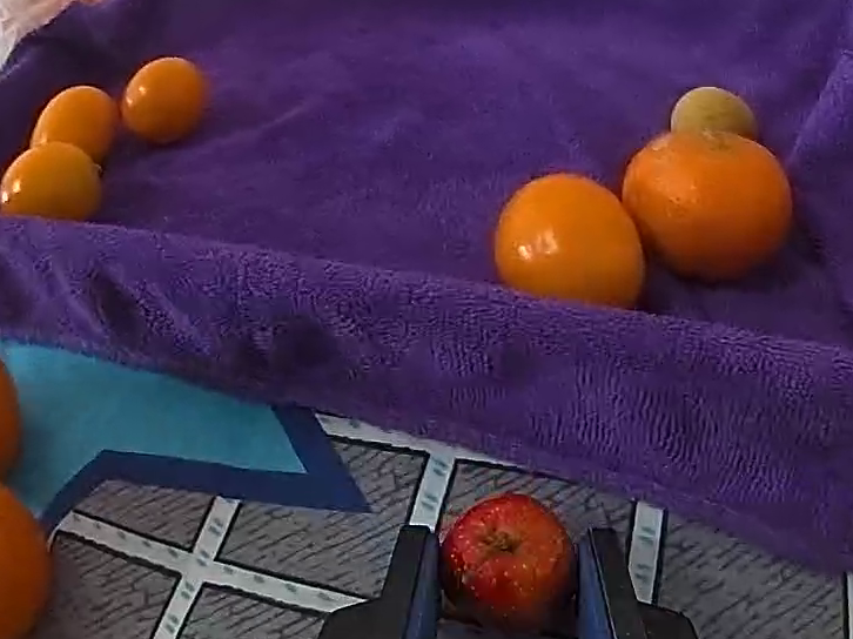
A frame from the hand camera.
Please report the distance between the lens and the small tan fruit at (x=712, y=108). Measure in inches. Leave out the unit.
7.5
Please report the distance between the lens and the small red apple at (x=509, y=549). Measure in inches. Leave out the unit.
4.4
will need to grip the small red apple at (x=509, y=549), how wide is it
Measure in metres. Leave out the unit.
0.022
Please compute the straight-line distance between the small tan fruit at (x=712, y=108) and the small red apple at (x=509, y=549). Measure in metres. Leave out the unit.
0.140
